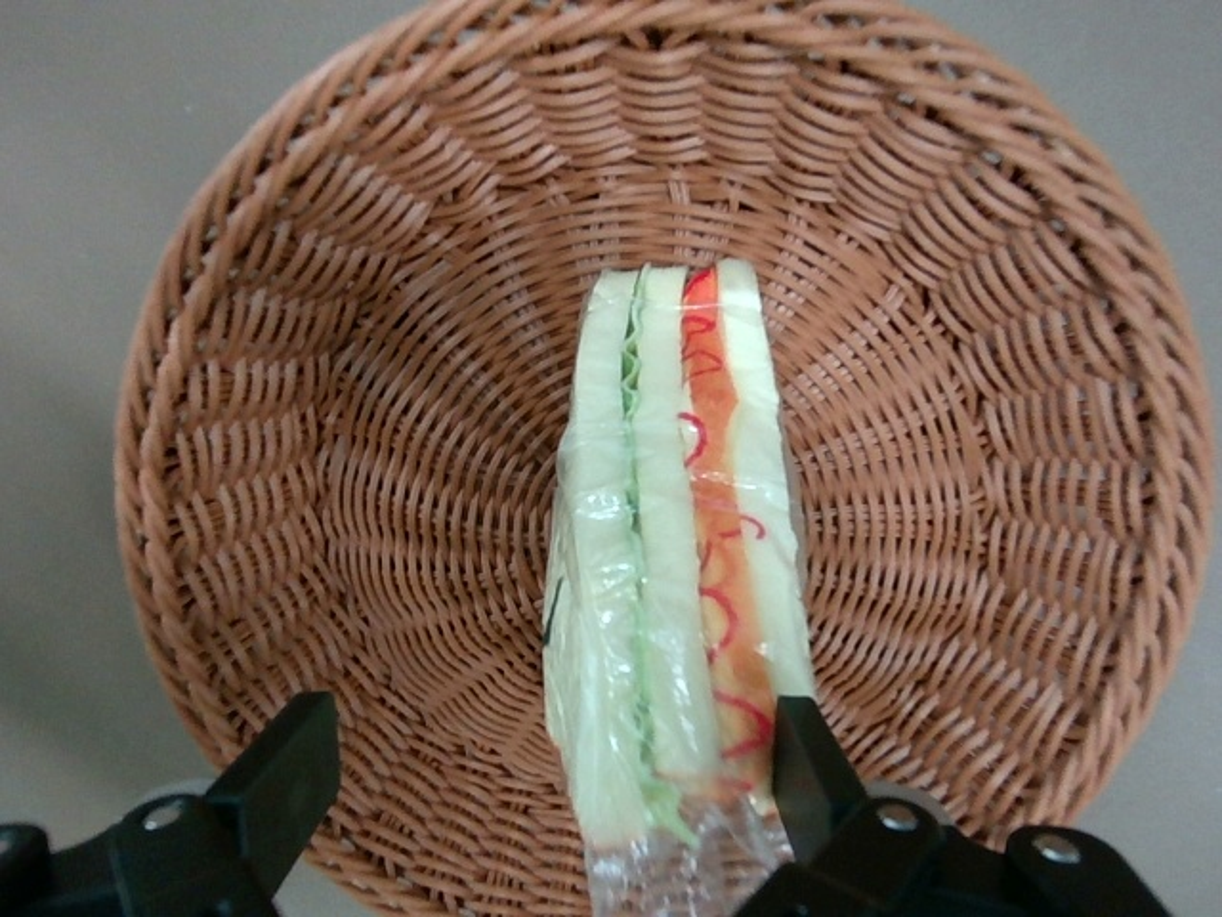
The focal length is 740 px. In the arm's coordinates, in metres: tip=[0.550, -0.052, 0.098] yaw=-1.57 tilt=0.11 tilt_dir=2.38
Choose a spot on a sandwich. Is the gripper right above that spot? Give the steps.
Sandwich: pixel (669, 629)
Where the gripper would land: (561, 705)
Offset right in the picture ≈ 0.023 m
Offset up in the picture ≈ 0.023 m
Picture right, in the arm's axes = (cos(yaw), sin(yaw)) = (cos(-1.57), sin(-1.57)) = (0.001, -1.000)
Picture up, in the arm's axes = (-sin(yaw), cos(yaw)) = (1.000, 0.001)
Move = offset right · picture right + offset up · picture up = 0.023 · (0.001, -1.000) + 0.023 · (1.000, 0.001) = (0.023, -0.023) m
Goal = tip + move = (0.550, -0.052) + (0.023, -0.023) = (0.573, -0.075) m
Length of the move = √(0.023² + (-0.023)²) = 0.033 m
Lined up (within 0.02 m)? 0.033 ≥ 0.02, so no
